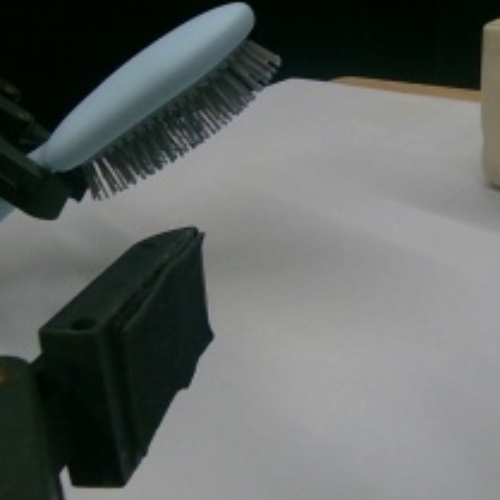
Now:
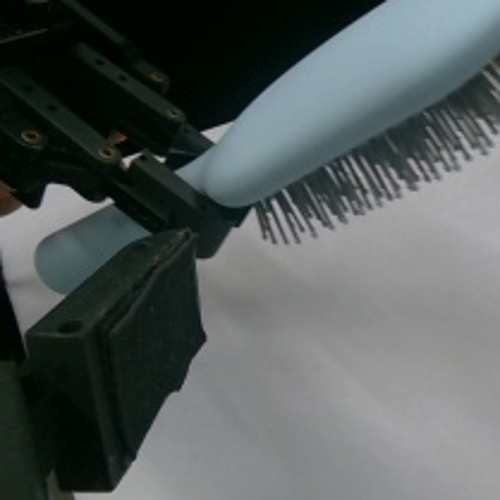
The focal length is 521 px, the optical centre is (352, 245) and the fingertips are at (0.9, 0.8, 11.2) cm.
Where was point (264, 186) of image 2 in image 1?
[81, 154]
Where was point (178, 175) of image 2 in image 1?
[27, 157]
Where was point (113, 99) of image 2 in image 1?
out of view
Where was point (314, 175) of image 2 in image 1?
[120, 145]
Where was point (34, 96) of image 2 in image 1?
out of view
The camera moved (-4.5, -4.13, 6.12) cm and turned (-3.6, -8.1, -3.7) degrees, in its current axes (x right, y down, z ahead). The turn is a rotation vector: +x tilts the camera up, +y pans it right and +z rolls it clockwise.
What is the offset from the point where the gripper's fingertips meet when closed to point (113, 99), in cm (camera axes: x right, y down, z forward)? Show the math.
Same point in image 1: out of view, so can't triangulate
Depth by eye ≈ 19.9 cm
Right of the camera = (x - centre x) * depth / focal length = (113 - 352) * 19.9 / 521 = -9.1 cm
Down from the camera = (y - centre y) * depth / focal length = (99 - 245) * 19.9 / 521 = -5.6 cm
Offset = (right, down, depth) - fingertips = (-9.1, -5.6, 19.9) - (0.9, 0.8, 11.2) = (-10.0, -6.4, 8.7) cm
Between the fingers? no
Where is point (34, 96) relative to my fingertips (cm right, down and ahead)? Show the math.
Same point in image 1: out of view, so can't triangulate
Depth by eye ≈ 16.4 cm
Right of the camera = (x - centre x) * depth / focal length = (34 - 352) * 16.4 / 521 = -10.0 cm
Down from the camera = (y - centre y) * depth / focal length = (96 - 245) * 16.4 / 521 = -4.7 cm
Offset = (right, down, depth) - fingertips = (-10.0, -4.7, 16.4) - (0.9, 0.8, 11.2) = (-10.9, -5.5, 5.2) cm
Between the fingers? no
